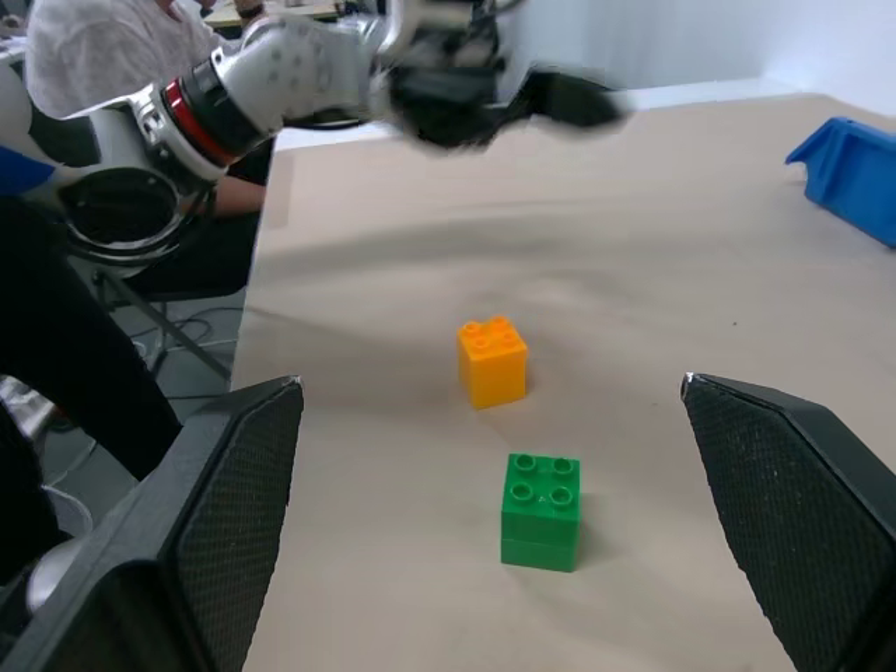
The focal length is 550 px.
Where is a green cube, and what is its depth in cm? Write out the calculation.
Position in the image: (539, 510)
Edge pixels: (535, 566), (547, 456)
Size in pixels = sqrt((547 - 535)^2 + (566 - 456)^2) = 111 px
Real size ≈ 4.5 cm
Distance = focal length * real size / size in pixels = 550 * 4.5 / 111 = 22.3 cm
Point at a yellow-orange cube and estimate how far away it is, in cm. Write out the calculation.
Position in the image: (493, 353)
Edge pixels: (485, 323), (502, 404)
Size in pixels = sqrt((502 - 485)^2 + (404 - 323)^2) = 83 px
Real size ≈ 4.7 cm
Distance = focal length * real size / size in pixels = 550 * 4.7 / 83 = 31.1 cm
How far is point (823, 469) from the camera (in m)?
0.07
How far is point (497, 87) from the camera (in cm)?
32.4
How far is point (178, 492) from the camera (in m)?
0.06
